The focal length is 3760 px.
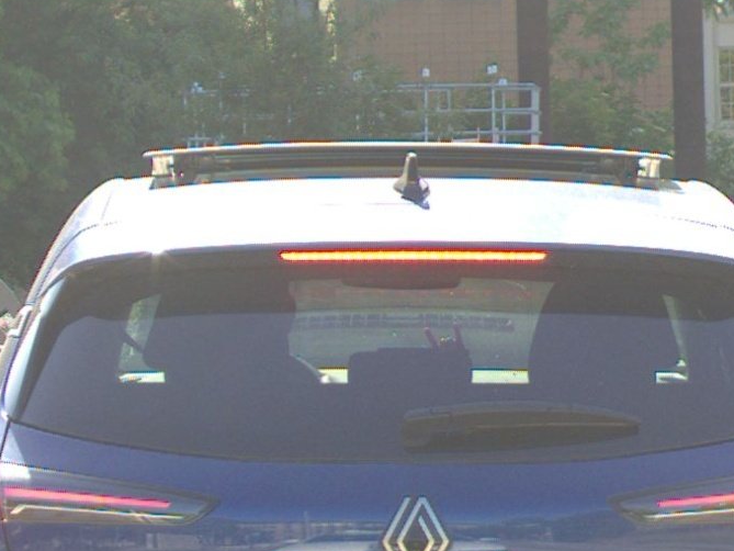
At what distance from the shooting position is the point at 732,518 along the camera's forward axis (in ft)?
17.8

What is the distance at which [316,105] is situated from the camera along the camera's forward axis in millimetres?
41104

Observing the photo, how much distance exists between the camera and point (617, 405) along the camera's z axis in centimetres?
537

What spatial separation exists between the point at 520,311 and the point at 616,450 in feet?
0.94

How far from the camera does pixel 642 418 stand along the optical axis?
5282 mm

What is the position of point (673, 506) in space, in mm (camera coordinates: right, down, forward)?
(439, 328, 5380)

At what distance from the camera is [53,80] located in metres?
55.0

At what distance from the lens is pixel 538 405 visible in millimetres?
5449

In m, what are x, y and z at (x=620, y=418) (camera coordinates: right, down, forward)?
(0.36, 0.21, 5.39)

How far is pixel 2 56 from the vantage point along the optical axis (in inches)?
2183

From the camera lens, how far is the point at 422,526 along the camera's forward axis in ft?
17.6

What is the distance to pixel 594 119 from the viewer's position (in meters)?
63.8

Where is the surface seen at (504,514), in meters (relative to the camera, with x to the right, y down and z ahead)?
(0.20, 0.34, 5.36)
